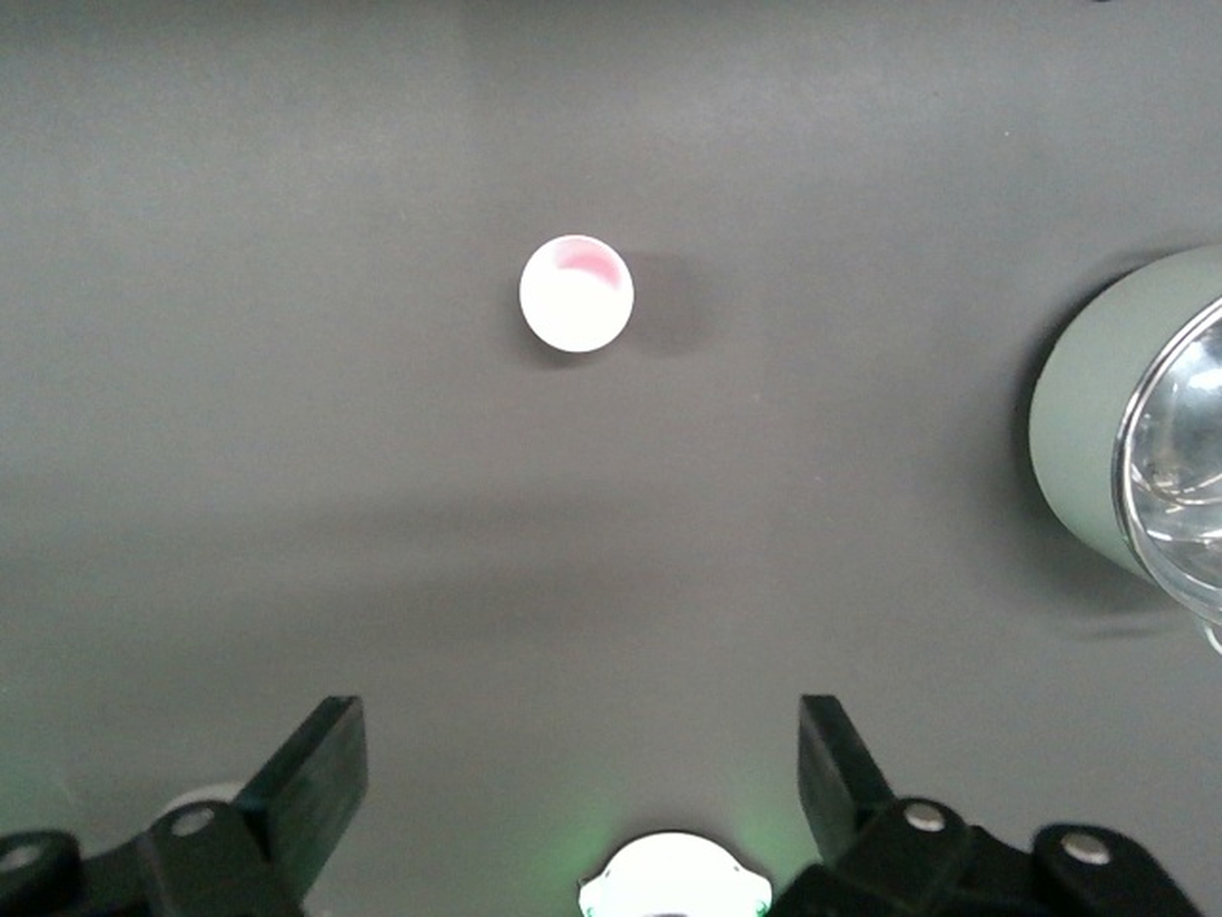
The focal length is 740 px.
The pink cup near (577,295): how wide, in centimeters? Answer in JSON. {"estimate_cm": 8.0}
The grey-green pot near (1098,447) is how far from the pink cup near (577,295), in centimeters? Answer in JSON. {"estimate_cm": 36.9}
